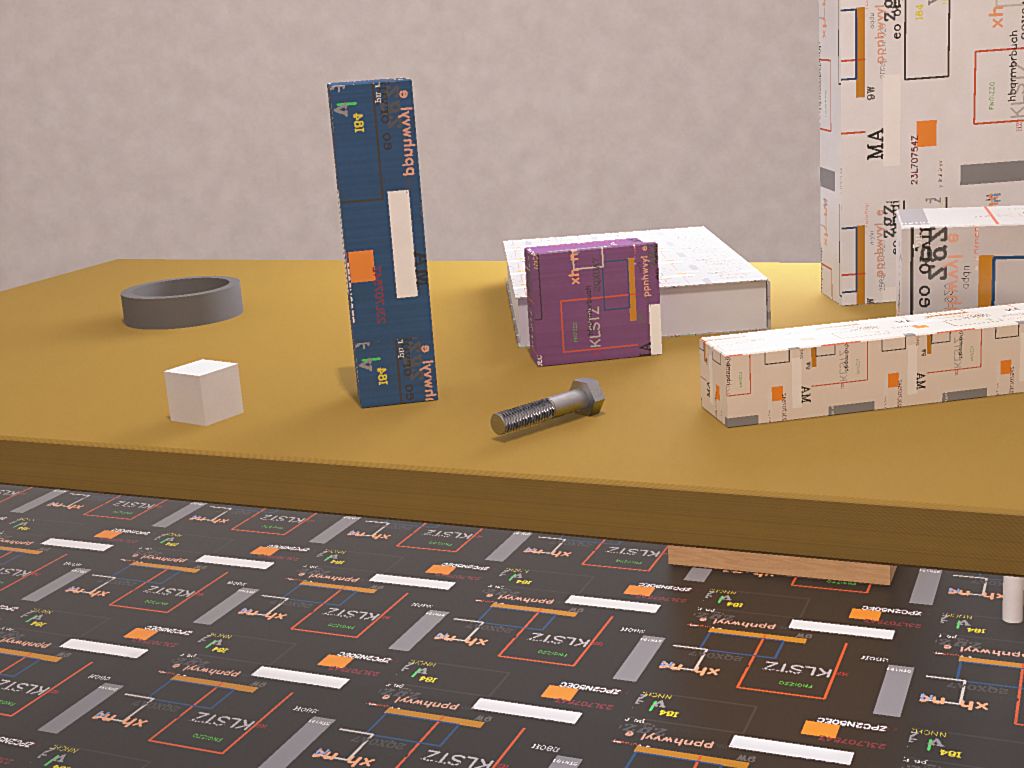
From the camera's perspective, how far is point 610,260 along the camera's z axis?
32.69 inches

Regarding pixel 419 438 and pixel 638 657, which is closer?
pixel 419 438

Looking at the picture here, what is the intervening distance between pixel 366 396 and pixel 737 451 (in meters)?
0.227

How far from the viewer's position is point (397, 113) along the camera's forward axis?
73.7 centimetres

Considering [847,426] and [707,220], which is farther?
[707,220]

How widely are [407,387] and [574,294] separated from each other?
0.127 meters

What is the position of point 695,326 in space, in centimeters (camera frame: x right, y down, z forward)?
(12.2, -3.8, 89.7)

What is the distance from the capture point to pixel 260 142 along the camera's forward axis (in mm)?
4194

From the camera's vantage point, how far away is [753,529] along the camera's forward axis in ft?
1.978

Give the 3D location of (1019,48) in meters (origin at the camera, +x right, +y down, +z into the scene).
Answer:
(0.343, -0.226, 0.914)

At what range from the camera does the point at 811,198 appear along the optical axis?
4.345m

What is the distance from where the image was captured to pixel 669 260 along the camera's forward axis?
3.218ft

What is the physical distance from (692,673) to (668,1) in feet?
9.160

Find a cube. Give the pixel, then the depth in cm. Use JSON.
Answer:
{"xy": [204, 392], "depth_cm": 75.8}

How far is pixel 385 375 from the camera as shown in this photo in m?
0.771

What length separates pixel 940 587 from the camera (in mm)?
2088

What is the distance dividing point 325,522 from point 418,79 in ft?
6.627

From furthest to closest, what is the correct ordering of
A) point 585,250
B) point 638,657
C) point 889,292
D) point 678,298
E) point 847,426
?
point 638,657 > point 889,292 > point 678,298 > point 585,250 > point 847,426
